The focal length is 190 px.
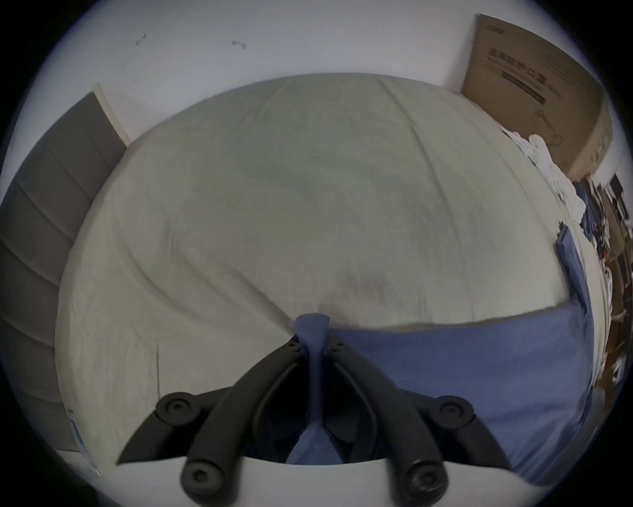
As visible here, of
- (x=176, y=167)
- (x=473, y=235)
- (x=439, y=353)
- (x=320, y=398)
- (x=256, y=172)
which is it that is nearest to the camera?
(x=320, y=398)

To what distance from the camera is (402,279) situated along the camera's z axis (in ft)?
0.421

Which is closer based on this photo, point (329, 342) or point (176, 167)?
point (329, 342)

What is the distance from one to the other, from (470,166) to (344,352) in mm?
289

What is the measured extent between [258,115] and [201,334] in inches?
13.72

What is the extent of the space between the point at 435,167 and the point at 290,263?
8.01 inches

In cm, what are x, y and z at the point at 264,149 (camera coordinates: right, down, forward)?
(-6.6, -13.3, 21.0)

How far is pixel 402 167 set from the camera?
0.594 ft

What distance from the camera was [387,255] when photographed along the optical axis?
13.7 cm

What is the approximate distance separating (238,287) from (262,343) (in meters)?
0.045

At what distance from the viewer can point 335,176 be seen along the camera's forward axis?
0.177 metres

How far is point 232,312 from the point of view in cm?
12.4

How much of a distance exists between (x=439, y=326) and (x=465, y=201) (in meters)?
0.140

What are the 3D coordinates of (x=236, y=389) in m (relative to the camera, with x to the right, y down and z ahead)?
(-0.030, 0.050, 0.054)

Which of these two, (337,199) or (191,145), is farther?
(191,145)

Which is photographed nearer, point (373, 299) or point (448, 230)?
point (373, 299)

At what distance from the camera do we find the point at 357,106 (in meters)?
0.264

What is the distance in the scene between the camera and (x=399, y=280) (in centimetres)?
12.8

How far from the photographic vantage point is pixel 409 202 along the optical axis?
159mm

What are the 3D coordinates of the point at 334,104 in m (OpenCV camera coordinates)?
(0.033, -0.274, 0.272)

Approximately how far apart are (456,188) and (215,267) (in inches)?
10.23

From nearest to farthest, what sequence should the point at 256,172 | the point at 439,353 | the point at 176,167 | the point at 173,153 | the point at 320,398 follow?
the point at 320,398 < the point at 439,353 < the point at 256,172 < the point at 176,167 < the point at 173,153

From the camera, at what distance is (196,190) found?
18.7 centimetres
